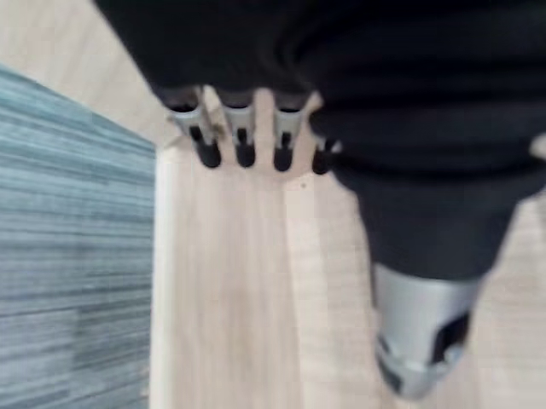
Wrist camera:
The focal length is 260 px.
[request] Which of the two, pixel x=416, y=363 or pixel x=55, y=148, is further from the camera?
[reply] pixel x=55, y=148
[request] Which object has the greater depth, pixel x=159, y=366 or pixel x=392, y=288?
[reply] pixel x=159, y=366
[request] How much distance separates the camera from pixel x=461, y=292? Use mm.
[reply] 67
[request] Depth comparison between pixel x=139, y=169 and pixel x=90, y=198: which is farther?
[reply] pixel x=139, y=169
